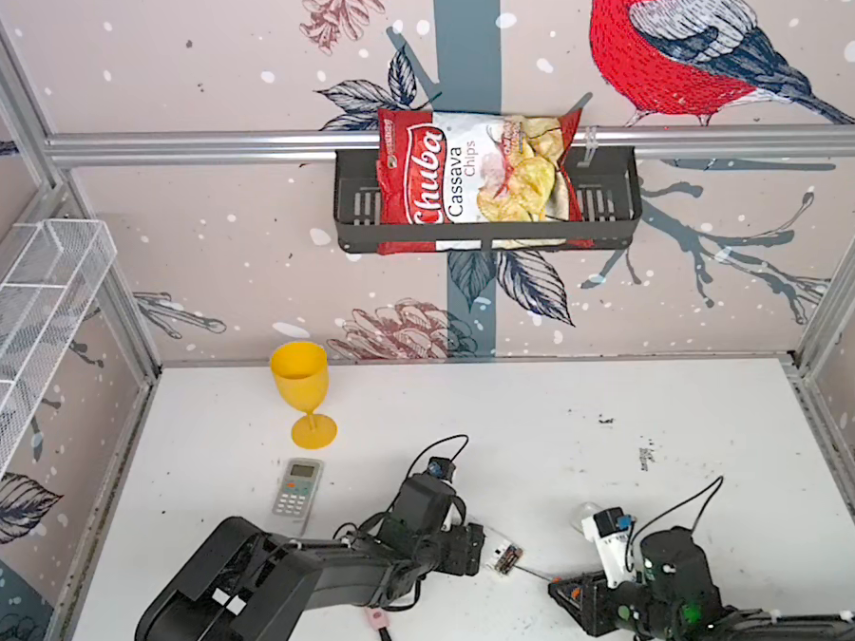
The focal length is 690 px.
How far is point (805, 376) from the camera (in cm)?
127.3
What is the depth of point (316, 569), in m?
0.547
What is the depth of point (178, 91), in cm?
91.5
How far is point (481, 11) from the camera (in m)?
0.861
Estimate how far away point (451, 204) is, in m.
0.892
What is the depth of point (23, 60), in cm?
87.4
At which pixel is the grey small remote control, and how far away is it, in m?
(299, 486), 1.059 m
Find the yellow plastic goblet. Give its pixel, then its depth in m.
(301, 367), 1.048 m
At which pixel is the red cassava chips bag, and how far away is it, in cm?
(446, 180), 88.5 cm
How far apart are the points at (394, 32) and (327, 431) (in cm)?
58.7
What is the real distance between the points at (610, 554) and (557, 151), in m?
0.507
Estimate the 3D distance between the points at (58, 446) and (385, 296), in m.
0.557
